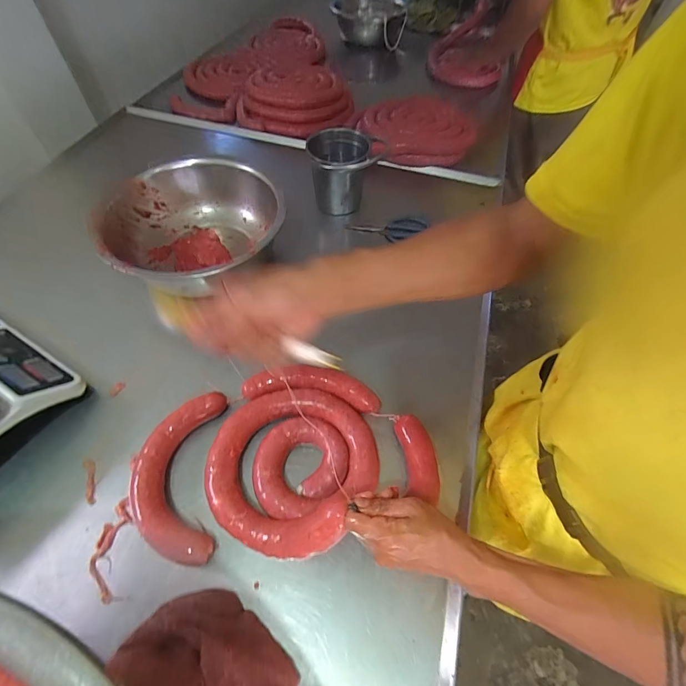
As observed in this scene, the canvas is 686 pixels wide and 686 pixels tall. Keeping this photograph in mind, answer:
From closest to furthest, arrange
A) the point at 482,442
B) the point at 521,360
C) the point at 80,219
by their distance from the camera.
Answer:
the point at 482,442 → the point at 80,219 → the point at 521,360

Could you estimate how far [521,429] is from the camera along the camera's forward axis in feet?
1.506

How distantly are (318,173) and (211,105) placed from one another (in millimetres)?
611

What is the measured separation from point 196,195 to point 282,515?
0.662m

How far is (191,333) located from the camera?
335 mm

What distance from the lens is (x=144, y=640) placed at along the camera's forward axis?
39.3cm

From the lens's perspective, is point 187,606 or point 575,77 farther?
point 575,77

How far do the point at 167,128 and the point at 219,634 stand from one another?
47.27 inches

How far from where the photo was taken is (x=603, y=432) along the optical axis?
28.4 centimetres

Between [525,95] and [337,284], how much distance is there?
1.322 metres

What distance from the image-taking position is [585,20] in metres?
1.011

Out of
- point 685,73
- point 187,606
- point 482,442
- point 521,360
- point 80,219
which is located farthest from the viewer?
point 521,360

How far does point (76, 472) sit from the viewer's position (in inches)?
20.44

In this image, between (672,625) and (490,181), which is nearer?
(672,625)

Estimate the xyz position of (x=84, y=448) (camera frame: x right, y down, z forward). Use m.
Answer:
(-0.384, 0.156, 0.541)

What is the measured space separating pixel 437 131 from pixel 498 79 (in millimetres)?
551

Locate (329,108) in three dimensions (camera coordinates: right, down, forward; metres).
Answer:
(-0.037, -0.666, 1.037)

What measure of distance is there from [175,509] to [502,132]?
1508 millimetres

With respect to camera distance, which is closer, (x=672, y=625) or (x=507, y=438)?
(x=672, y=625)

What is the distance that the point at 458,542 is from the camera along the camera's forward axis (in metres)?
0.360

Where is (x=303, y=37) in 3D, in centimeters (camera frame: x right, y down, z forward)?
(-14.8, -113.9, 136.0)

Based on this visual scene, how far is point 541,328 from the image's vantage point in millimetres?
1592

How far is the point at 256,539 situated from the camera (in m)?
0.445
